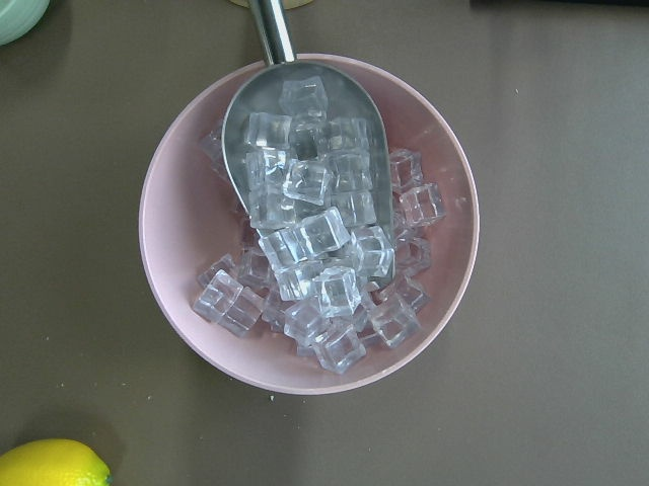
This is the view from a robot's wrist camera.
Input: How far away does the spot at pixel (x=156, y=133) sit from the point where this was shot? [inches] Round it. Spell it out.
Output: fifteen inches
Input: Need depth of the spot at pixel (x=602, y=270) from the camera. [inches] Round it. Spell it out.
Output: fourteen inches
Input: Quick check: how far is the spot at pixel (x=489, y=71) from the spot at pixel (x=156, y=133)? [inches] Round it. Spell it out.
Output: eleven inches
Input: Find the real distance, not the image one, between the spot at pixel (x=602, y=270) and the spot at pixel (x=189, y=29). [inches] Round it. Spell it out.
Output: fifteen inches
Input: Give the depth of the spot at pixel (x=489, y=71) relative to the camera. [inches] Round it. Spell it out.
Output: fifteen inches
Input: how far the spot at pixel (x=619, y=47) from the spot at pixel (x=603, y=369)
[inches] Round it. Spell it out.
Output: ten inches
Input: Give me the depth of the spot at pixel (x=619, y=47). [inches] Round it. Spell it out.
Output: fourteen inches
Input: I'd like the distance from the camera to the spot at pixel (x=96, y=406). [inches] Round it. Spell it out.
Output: fifteen inches
